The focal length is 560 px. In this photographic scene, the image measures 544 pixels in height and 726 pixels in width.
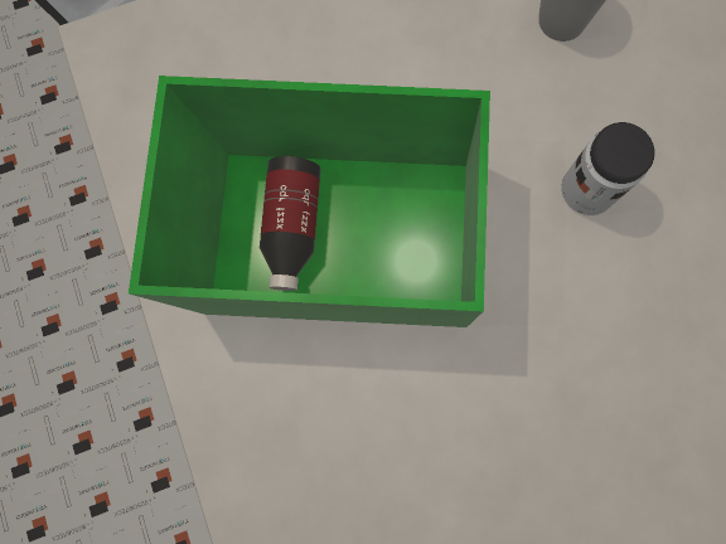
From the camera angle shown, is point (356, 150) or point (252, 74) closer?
point (356, 150)

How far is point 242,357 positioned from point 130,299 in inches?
42.36

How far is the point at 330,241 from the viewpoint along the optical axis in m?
0.655

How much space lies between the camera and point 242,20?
721 millimetres

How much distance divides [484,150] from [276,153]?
27.9 centimetres

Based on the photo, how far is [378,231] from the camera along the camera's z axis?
652mm

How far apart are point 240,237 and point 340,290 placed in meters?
0.135

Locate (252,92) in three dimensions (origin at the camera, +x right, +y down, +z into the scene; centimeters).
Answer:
(-10.0, -16.5, 52.4)

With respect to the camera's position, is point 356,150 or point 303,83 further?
point 356,150

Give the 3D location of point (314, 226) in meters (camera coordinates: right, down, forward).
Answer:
(-0.053, -0.051, 0.625)

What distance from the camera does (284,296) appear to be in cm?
47.7

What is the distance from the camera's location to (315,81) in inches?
27.43

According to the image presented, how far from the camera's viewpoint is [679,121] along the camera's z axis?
2.106 feet

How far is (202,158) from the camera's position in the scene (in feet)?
2.002

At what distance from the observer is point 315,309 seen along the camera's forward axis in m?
0.523

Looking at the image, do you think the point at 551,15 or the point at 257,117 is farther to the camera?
the point at 551,15

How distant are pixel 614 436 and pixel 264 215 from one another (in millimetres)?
454
